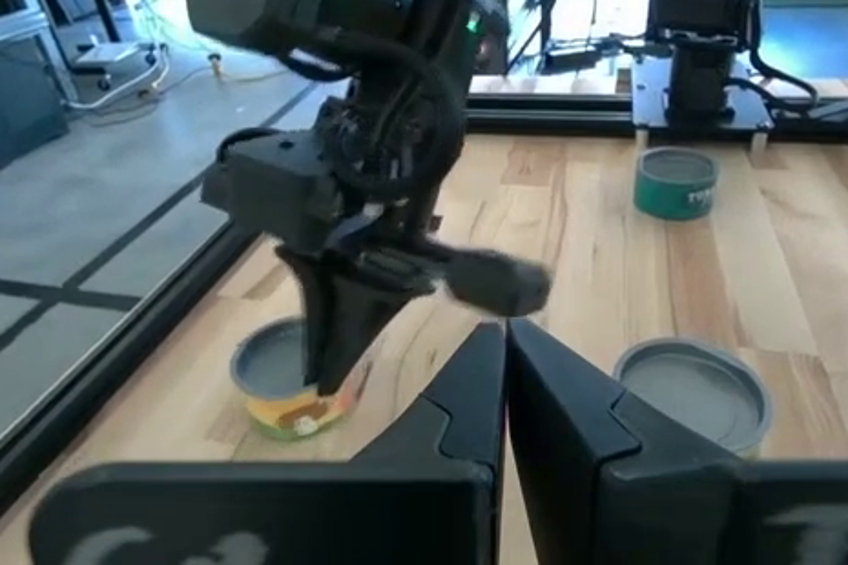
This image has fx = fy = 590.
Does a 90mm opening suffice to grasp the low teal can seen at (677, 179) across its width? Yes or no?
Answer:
Yes.
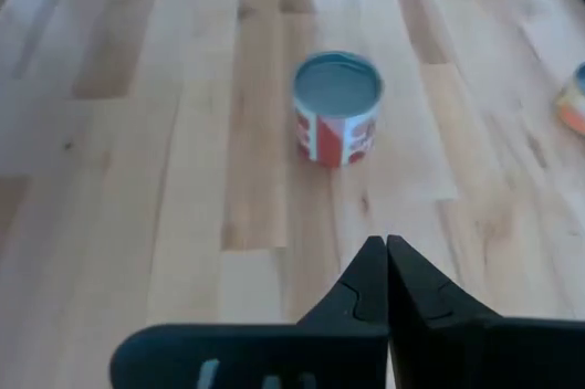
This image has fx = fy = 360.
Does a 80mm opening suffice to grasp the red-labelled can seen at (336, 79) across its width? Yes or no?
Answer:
Yes.
